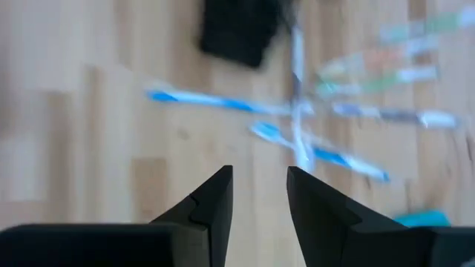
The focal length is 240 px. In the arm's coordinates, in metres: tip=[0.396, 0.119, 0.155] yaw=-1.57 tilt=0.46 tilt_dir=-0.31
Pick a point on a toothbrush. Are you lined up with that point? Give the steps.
Toothbrush: pixel (431, 119)
Spot straight below the gripper: (225, 162)
Gap right in the image ≈ 0.270 m
Gap up in the image ≈ 0.055 m
Image right, in the arm's axes = (cos(yaw), sin(yaw)) = (cos(-1.57), sin(-1.57)) = (0.001, -1.000)
Image up, in the arm's axes = (-sin(yaw), cos(yaw)) = (1.000, 0.001)
Move = gap right × image right + gap up × image up = 0.270 × (0.001, -1.000) + 0.055 × (1.000, 0.001) = (0.055, -0.270) m
Goal = tip + move = (0.396, 0.119) + (0.055, -0.270) = (0.451, -0.151) m
Distance to move = √(0.055² + (-0.270)²) = 0.276 m
Lined up (within 0.02 m)? 0.276 ≥ 0.02, so no
